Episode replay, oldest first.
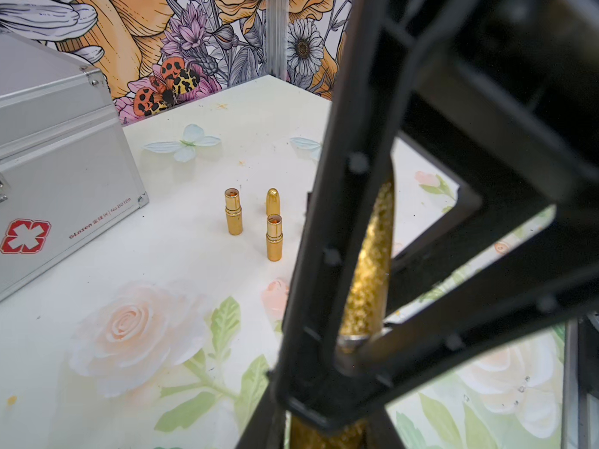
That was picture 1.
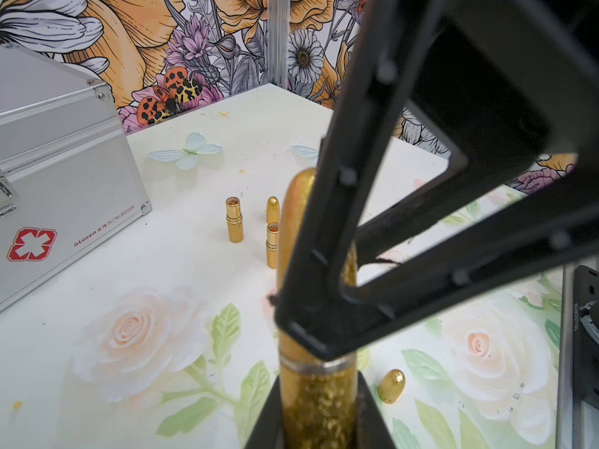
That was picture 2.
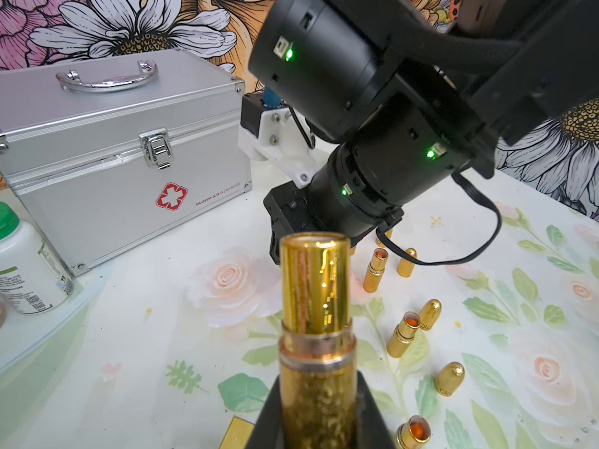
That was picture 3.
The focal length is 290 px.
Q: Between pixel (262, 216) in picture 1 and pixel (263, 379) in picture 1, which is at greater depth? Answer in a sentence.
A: As for pixel (262, 216) in picture 1 and pixel (263, 379) in picture 1, the farther away is pixel (262, 216) in picture 1.
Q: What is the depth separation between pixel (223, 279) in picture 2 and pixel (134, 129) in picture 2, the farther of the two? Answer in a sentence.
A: How much farther pixel (134, 129) in picture 2 is than pixel (223, 279) in picture 2 from the camera: 0.255 m.
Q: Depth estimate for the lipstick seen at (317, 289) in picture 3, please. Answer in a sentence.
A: Along the camera's viewing axis, the lipstick seen at (317, 289) in picture 3 is 0.064 m out.
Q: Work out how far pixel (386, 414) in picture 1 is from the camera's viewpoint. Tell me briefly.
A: The depth of pixel (386, 414) in picture 1 is 0.073 m.
